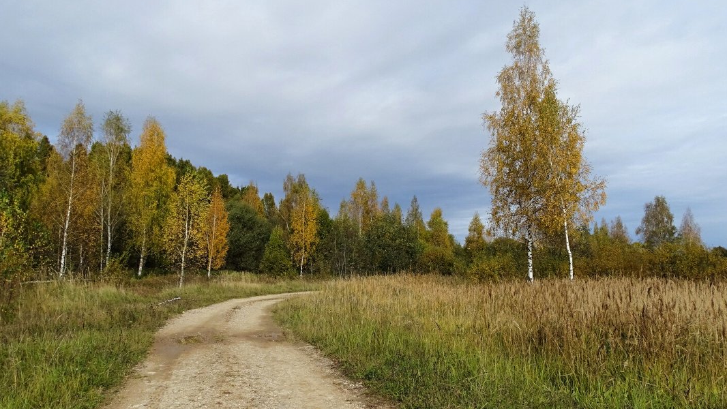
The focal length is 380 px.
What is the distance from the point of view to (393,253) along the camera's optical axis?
36793 mm

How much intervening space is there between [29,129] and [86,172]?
49.2ft

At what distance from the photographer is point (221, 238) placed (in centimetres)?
3504

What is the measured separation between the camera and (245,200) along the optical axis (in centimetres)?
6072

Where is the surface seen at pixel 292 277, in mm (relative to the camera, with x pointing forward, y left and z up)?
(36271, 6774, -7051)

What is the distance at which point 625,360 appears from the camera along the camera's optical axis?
18.3 feet

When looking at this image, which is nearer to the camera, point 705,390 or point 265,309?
point 705,390

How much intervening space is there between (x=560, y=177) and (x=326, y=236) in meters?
31.2

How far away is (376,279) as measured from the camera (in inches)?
745

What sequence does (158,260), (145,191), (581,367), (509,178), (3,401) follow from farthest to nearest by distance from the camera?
(158,260) → (145,191) → (509,178) → (581,367) → (3,401)

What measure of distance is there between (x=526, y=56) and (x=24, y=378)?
2306 cm

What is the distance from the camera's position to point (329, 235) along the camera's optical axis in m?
44.8

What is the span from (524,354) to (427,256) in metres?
34.0

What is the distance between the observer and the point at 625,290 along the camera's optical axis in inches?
332

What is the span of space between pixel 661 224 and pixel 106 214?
67.3 metres

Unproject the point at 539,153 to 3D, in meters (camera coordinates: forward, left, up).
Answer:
(18.84, -8.53, 2.47)

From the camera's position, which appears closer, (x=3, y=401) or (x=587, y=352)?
(x=3, y=401)

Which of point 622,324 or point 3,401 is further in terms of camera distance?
point 622,324

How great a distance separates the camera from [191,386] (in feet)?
19.1

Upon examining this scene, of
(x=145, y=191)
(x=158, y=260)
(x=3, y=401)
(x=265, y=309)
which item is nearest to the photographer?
(x=3, y=401)

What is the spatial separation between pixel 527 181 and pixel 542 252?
11491 millimetres

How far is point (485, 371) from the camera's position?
5.91 m

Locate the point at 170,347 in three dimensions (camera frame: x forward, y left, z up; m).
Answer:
(8.44, 4.35, -3.24)
